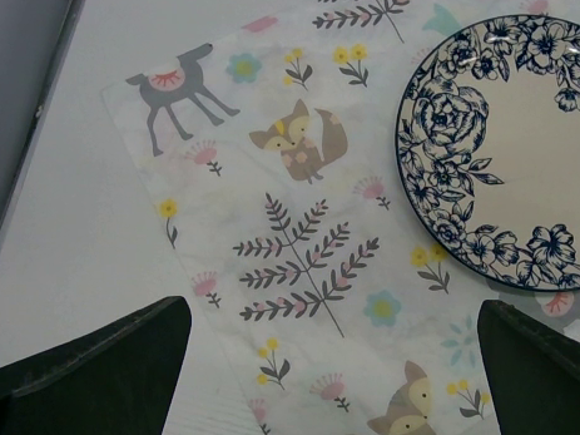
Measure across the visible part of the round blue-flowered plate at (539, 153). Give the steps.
True span ≈ 21.4 cm
Opposite edges: (538, 16), (538, 290)
Span in the image = 290 - 16 = 274 px
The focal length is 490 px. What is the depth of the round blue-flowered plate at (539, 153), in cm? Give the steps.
Distance = focal length × true span / span in the image = 490 × 21.4 / 274 = 38.3 cm
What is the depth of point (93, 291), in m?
0.34
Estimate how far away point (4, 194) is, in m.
0.39
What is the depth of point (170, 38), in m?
0.38
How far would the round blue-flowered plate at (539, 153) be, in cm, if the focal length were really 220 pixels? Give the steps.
Distance = focal length × true span / span in the image = 220 × 21.4 / 274 = 17.2 cm
